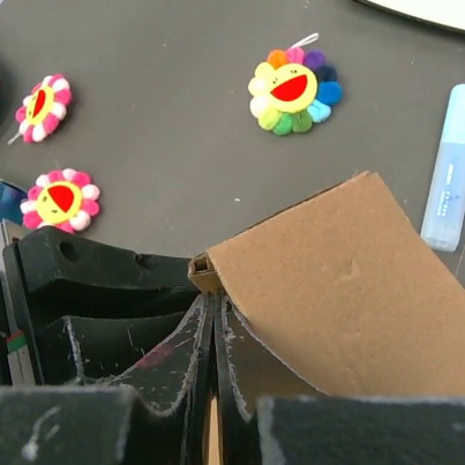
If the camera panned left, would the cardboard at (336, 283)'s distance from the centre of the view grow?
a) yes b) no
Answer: a) yes
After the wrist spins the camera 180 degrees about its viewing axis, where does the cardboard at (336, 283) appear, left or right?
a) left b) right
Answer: a) left
